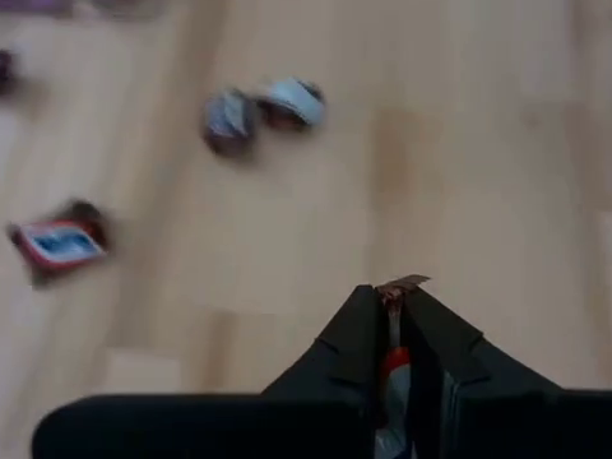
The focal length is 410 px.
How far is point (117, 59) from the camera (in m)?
0.276
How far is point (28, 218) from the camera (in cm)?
23.8
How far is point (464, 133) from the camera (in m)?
0.264
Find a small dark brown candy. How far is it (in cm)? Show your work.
Position in the image: (228, 131)
Opposite edges: (229, 89), (229, 154)
Size in pixels = 154 - 89 = 65 px
Real size ~ 3.8 cm
Distance from the camera = focal length * real size / size in pixels = 410 * 3.8 / 65 = 24.0 cm
